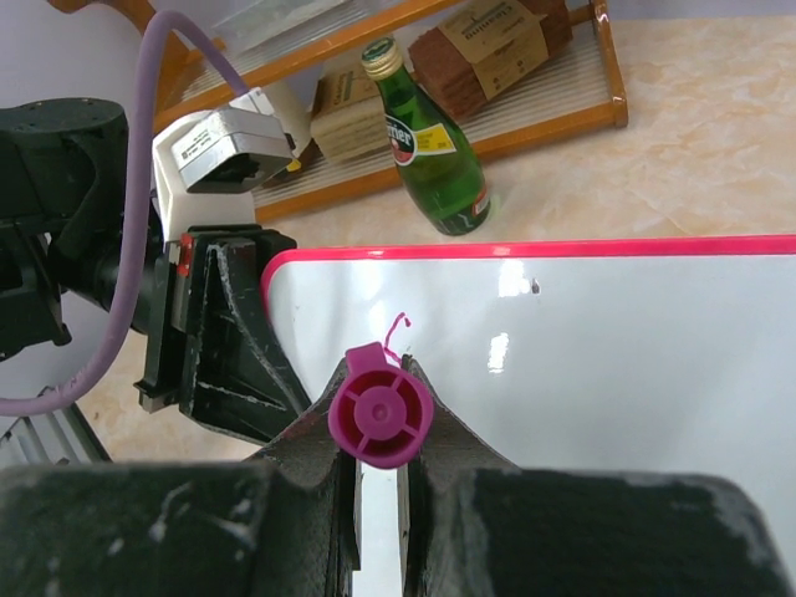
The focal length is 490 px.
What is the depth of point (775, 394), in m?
0.14
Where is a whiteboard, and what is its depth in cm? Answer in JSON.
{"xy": [642, 355], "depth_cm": 16.1}
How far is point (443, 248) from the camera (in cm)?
19.5
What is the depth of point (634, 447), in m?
0.17
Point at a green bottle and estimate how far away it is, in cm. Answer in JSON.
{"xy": [440, 171], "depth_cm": 40.7}
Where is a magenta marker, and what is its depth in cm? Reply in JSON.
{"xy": [382, 409], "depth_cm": 7.4}
